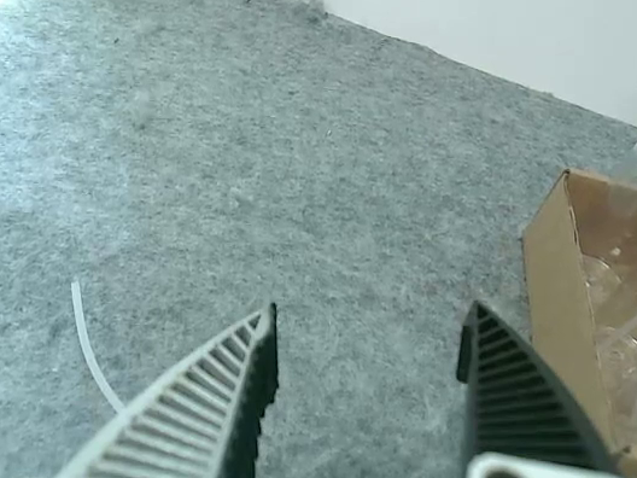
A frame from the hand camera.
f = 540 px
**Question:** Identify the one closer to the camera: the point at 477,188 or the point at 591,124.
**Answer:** The point at 477,188.

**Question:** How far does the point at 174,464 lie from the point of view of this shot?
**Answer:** ~0.082 m.

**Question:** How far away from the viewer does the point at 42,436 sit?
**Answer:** ~0.194 m.

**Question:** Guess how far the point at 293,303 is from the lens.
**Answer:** ~0.246 m.

